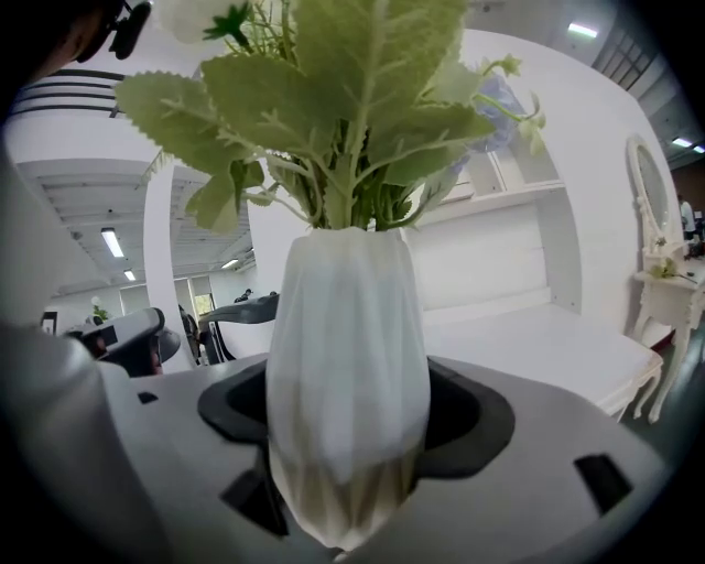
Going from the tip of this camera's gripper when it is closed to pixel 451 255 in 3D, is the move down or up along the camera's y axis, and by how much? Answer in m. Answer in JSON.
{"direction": "up", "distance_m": 0.173}

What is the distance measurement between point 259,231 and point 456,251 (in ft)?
5.332

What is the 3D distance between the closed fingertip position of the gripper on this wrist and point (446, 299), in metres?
0.852

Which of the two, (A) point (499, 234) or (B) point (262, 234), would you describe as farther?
(B) point (262, 234)

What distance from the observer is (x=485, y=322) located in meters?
0.649

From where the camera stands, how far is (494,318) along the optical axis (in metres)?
0.633

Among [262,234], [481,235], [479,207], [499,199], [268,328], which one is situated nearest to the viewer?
[499,199]

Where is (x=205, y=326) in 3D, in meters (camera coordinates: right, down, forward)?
(-0.914, 0.297, 0.816)

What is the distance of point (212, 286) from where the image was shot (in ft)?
16.192

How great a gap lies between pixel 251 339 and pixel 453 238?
115.1cm

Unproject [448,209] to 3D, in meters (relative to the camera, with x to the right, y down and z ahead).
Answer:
(0.359, -0.257, 0.544)

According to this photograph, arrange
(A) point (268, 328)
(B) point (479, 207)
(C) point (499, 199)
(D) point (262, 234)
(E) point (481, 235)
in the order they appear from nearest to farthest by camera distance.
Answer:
(C) point (499, 199), (B) point (479, 207), (E) point (481, 235), (A) point (268, 328), (D) point (262, 234)

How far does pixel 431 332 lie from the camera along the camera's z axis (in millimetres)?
770

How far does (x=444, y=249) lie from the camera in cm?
77.1

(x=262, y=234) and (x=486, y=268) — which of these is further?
(x=262, y=234)

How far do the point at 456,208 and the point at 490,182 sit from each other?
19.6 cm

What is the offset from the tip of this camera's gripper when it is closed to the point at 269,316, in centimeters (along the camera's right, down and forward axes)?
(-44.3, 15.2, 73.0)

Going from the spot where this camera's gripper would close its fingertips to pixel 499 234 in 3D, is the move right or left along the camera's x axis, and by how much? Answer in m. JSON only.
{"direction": "right", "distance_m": 0.718}

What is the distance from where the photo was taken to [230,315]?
797 mm

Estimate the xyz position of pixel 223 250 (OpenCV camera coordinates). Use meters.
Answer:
(-3.773, -0.827, 4.114)

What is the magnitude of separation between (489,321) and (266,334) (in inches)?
43.80

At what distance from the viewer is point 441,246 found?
77.7 cm

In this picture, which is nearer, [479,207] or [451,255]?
[479,207]

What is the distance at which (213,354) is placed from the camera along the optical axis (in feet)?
2.694

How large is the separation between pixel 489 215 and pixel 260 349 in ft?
4.380

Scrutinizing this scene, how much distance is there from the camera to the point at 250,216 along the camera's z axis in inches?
59.79

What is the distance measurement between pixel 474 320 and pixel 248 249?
16.849 ft
